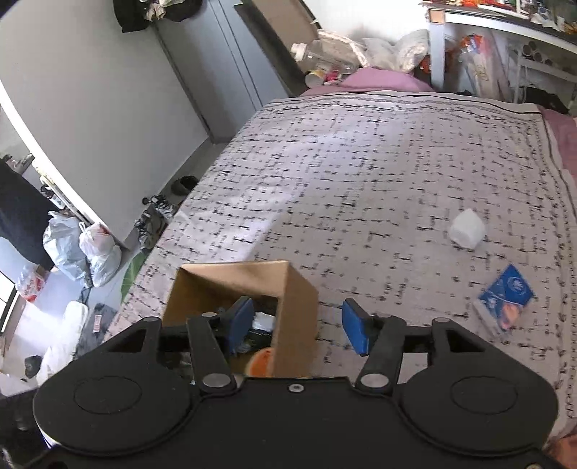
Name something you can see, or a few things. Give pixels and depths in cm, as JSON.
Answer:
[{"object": "blue packet", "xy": [505, 297], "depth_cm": 21.9}, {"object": "bed cover", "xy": [360, 181], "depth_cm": 42.5}, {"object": "open cardboard box", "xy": [295, 296], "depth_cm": 24.9}]

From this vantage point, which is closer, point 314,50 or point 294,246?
point 294,246

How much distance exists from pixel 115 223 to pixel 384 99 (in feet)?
4.456

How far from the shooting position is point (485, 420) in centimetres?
3.5

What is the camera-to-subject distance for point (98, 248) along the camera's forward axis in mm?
1109

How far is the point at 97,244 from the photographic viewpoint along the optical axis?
110.4 cm

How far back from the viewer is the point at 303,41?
2.653 ft

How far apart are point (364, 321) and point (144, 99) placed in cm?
161.3

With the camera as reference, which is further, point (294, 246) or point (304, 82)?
point (304, 82)

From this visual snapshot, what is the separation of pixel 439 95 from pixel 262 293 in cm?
58.9

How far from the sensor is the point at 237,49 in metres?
1.092

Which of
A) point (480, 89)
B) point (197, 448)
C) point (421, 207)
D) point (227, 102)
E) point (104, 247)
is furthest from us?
point (227, 102)

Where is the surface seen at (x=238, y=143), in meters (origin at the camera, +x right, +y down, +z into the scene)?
(-0.139, -0.228, 0.613)

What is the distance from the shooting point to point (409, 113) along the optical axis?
1.659 ft

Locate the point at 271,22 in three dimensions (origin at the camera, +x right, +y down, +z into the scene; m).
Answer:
(-0.083, -0.698, 0.662)

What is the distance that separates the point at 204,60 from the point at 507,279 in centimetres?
159.7

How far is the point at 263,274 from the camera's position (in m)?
0.276

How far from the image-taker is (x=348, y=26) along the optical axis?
838 mm
